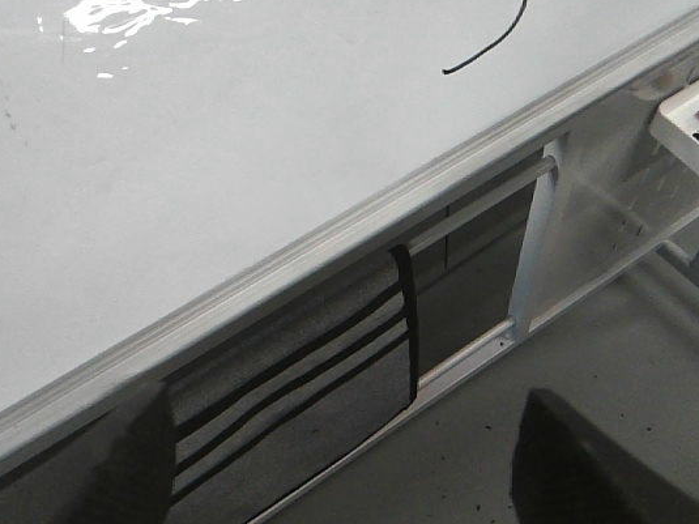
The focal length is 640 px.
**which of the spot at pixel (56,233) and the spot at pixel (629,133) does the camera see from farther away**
The spot at pixel (629,133)

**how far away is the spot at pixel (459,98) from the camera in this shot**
33.2 cm

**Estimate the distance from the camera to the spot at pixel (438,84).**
32.5 cm

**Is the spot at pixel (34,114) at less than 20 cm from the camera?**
No

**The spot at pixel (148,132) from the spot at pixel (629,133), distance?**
40.3 cm

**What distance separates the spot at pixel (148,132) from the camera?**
27.7 cm

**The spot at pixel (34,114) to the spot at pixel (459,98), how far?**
19.9 cm

